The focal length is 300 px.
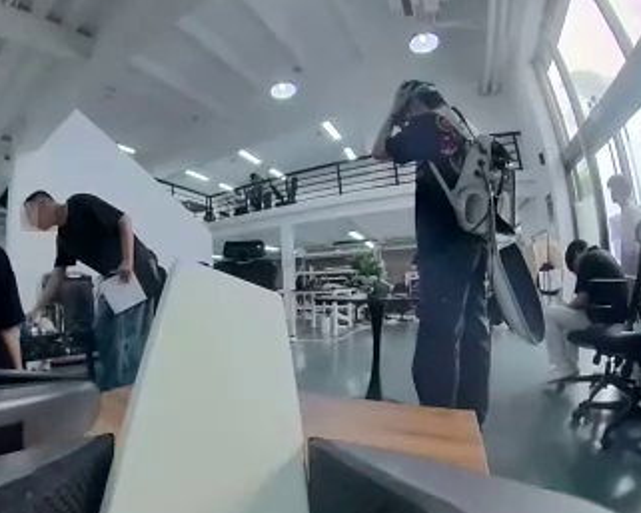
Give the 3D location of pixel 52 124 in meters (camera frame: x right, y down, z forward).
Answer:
(-2.155, -1.260, 1.843)

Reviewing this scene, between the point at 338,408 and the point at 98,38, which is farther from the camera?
the point at 98,38

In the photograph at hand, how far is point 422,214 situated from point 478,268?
351mm

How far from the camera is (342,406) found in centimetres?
77.9

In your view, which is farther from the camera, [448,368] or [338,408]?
[448,368]

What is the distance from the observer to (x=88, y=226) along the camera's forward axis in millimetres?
1383

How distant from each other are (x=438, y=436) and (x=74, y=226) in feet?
6.26

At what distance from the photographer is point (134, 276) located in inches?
59.61

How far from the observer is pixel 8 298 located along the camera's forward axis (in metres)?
0.68

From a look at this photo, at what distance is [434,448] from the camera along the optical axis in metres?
0.56

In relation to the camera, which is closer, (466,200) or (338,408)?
(338,408)

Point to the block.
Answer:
(200, 452)

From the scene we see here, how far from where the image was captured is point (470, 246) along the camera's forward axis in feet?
4.44

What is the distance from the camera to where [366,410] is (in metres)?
0.76

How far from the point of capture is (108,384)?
1454mm

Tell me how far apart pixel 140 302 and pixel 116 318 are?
0.19 metres

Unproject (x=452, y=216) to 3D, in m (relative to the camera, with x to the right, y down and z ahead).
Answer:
(0.571, -0.175, 1.359)

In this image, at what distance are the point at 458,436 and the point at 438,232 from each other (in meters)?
0.93
